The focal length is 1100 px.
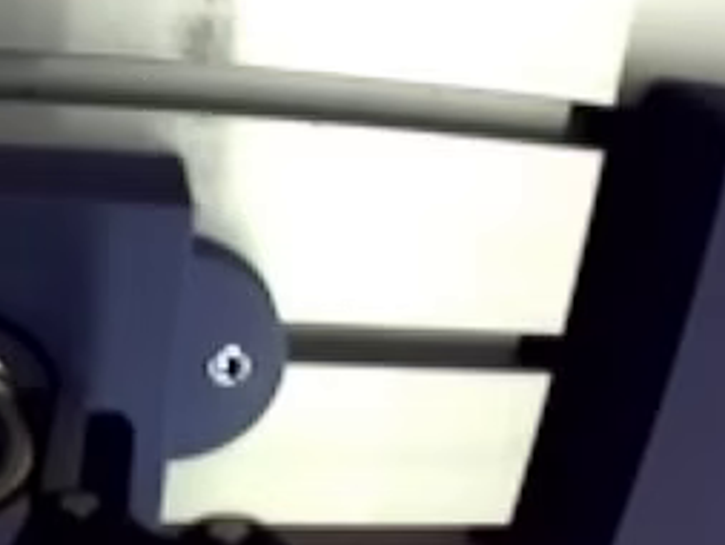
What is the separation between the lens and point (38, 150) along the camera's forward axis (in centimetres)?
18.5

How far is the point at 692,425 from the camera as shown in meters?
0.244

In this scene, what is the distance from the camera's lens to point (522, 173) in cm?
21.2

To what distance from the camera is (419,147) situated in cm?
20.5

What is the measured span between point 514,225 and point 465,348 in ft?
0.103

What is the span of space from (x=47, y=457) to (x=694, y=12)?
0.479 feet

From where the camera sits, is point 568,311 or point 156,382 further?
point 568,311

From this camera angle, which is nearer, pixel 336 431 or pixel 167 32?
pixel 167 32

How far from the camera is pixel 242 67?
0.197 metres

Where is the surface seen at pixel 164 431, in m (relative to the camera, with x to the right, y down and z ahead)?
(-0.035, 0.028, 0.190)

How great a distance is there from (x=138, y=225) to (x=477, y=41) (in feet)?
0.234

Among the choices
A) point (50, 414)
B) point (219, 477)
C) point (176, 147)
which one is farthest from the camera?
point (219, 477)

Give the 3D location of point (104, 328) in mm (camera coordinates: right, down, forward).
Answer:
(-43, 9, 179)

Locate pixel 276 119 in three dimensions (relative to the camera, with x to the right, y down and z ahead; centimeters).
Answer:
(-1.5, -2.8, 19.8)

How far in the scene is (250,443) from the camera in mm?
224

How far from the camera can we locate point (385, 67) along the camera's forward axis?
196mm

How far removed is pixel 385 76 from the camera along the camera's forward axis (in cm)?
19.7

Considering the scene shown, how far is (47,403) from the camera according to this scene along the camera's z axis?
17.3 centimetres

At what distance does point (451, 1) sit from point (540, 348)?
8.2 centimetres

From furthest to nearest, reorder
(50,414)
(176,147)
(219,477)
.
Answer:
1. (219,477)
2. (176,147)
3. (50,414)

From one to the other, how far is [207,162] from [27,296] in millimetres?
43

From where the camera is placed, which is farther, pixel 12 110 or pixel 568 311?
pixel 568 311
